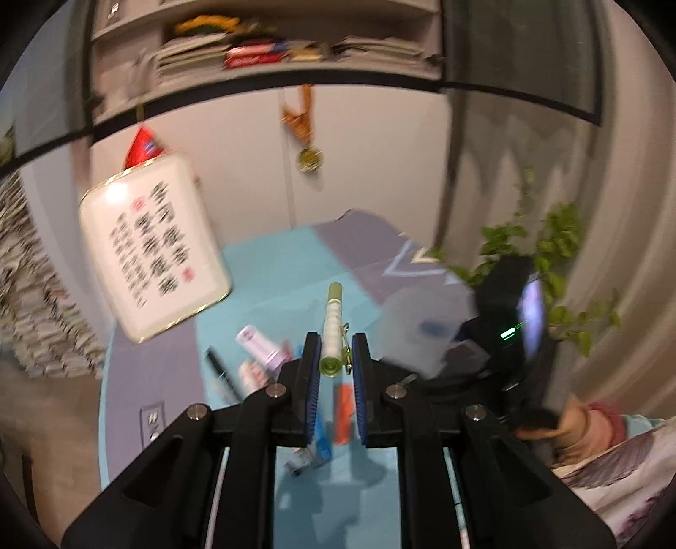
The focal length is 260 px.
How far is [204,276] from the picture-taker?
13.87 inches

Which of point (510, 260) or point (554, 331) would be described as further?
point (554, 331)

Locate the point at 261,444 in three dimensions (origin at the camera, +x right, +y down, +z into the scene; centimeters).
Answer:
(-2.0, 4.3, 5.3)

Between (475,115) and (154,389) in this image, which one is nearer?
(154,389)

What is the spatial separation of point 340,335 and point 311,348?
2.9 centimetres

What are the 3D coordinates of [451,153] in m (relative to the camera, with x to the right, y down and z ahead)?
(0.395, -0.430, 0.777)

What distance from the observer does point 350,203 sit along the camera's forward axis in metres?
0.755

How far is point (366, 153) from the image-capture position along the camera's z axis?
0.675m

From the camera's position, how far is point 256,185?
61.6cm

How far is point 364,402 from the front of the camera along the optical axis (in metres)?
0.075

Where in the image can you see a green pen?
(332, 325)

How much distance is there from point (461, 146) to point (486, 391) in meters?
0.885

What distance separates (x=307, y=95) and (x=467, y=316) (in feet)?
1.941

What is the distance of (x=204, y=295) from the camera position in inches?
13.91

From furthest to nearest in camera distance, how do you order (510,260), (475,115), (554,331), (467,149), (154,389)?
(467,149) → (475,115) → (554,331) → (154,389) → (510,260)

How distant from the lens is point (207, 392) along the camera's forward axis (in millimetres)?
251

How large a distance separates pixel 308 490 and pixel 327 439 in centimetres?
5.8

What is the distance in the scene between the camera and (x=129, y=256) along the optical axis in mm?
279

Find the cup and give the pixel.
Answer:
[416,330]
